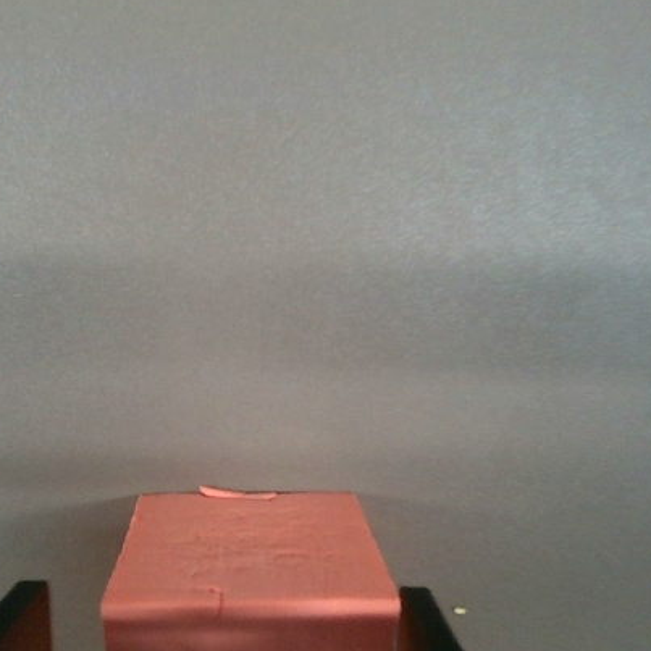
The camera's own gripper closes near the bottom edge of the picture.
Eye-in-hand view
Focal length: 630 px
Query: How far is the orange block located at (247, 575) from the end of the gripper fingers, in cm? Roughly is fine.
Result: 4 centimeters
